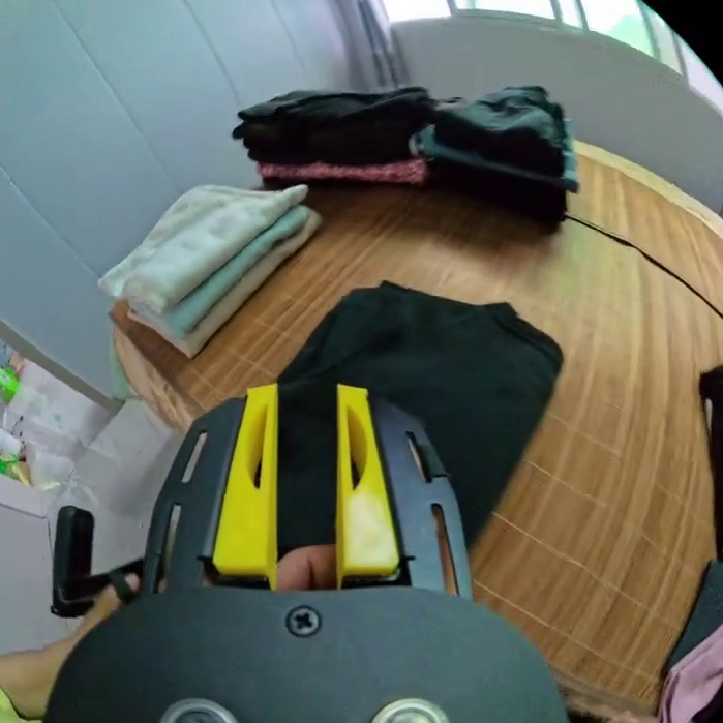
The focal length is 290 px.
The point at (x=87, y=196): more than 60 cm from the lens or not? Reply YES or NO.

YES

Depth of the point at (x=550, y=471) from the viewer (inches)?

11.6 in

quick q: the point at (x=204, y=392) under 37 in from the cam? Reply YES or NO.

YES

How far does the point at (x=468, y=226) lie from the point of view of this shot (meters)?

0.588 m

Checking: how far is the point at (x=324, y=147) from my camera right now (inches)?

27.9 in

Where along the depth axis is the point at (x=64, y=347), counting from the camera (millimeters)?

962 mm

